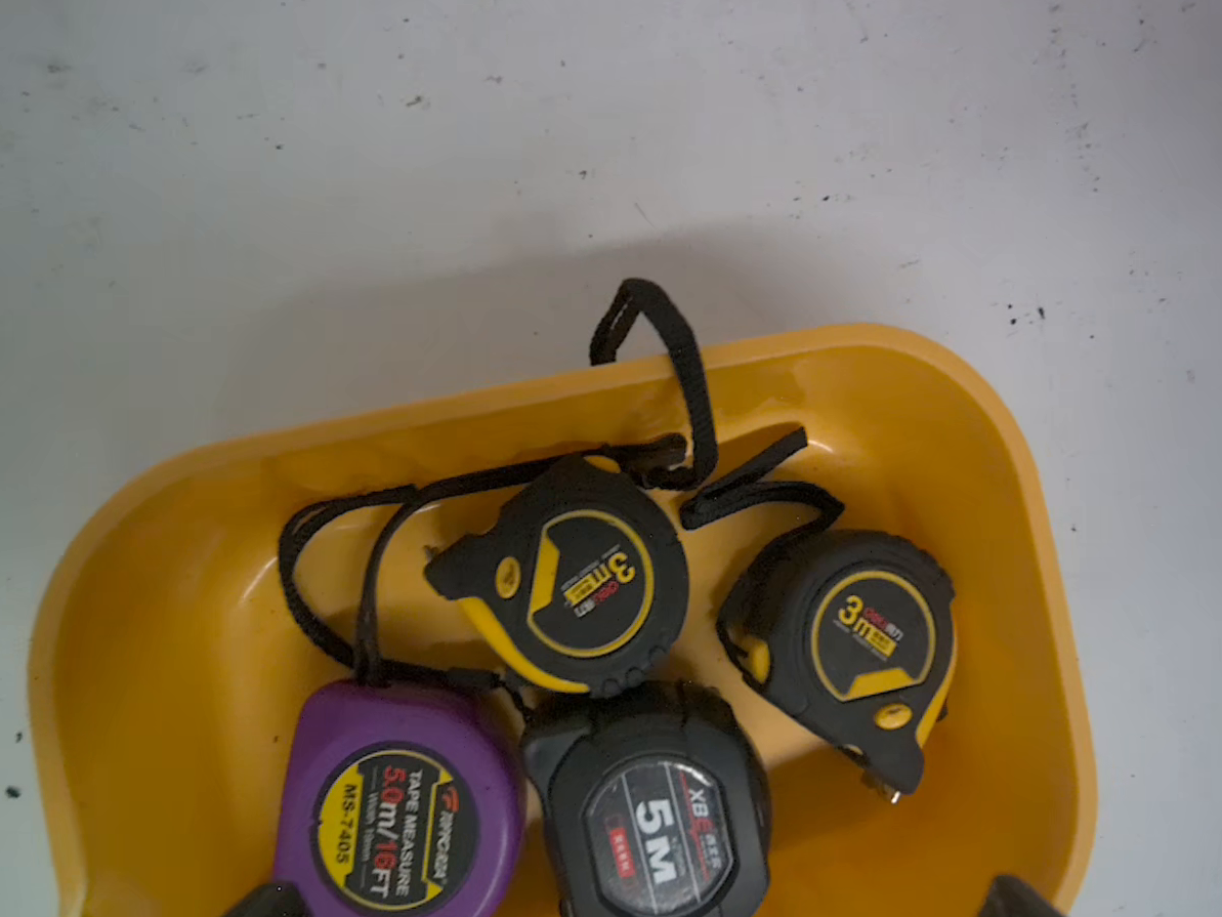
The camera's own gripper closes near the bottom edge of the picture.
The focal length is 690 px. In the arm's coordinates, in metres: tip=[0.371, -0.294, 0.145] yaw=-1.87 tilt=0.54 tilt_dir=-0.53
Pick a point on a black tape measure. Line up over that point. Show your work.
Black tape measure: pixel (643, 767)
Where the gripper would land: (595, 741)
Offset right in the image: about 0.013 m
Offset up in the image: about -0.006 m
Image right, in the arm's axes = (cos(yaw), sin(yaw)) = (cos(-1.87), sin(-1.87)) = (-0.295, -0.956)
Image up, in the arm's axes = (-sin(yaw), cos(yaw)) = (0.956, -0.295)
Move = offset right * image right + offset up * image up = 0.013 * (-0.295, -0.956) + (-0.006) * (0.956, -0.295) = (-0.010, -0.011) m
Target = tip + move = (0.371, -0.294) + (-0.010, -0.011) = (0.361, -0.305) m
Length of the move = sqrt((-0.010)^2 + (-0.011)^2) = 0.015 m
Already lined up (within 0.02 m)? 0.015 < 0.02, so yes
